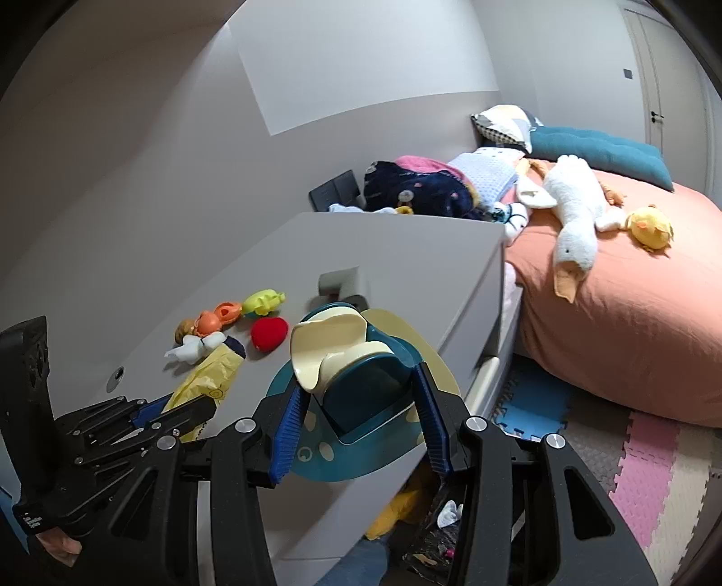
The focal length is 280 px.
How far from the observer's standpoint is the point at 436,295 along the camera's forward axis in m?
0.30

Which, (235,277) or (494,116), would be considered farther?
(494,116)

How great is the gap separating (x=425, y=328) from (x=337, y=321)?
17.2 centimetres

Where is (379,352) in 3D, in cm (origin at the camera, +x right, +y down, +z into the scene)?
(0.7, 1.8, 10.2)

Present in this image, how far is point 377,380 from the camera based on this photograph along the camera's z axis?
10.6 centimetres

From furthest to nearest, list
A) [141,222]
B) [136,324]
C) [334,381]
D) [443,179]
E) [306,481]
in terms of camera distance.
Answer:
[443,179]
[136,324]
[141,222]
[306,481]
[334,381]

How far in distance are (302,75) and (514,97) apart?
8.014 feet

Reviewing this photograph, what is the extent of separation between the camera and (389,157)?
87.7cm

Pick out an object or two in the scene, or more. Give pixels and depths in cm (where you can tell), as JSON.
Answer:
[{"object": "bed", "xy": [631, 324]}, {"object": "goose plush", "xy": [572, 212], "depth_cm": 67.2}]

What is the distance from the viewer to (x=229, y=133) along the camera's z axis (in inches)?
18.35

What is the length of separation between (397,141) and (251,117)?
582 millimetres

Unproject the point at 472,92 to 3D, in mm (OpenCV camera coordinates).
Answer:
(730, -1393, 1324)

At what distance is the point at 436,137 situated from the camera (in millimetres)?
1078

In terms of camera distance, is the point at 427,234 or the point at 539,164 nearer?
the point at 427,234

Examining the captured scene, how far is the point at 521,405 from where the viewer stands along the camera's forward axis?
832mm

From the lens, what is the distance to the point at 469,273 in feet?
1.02

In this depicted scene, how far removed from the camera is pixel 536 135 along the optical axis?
4.202ft
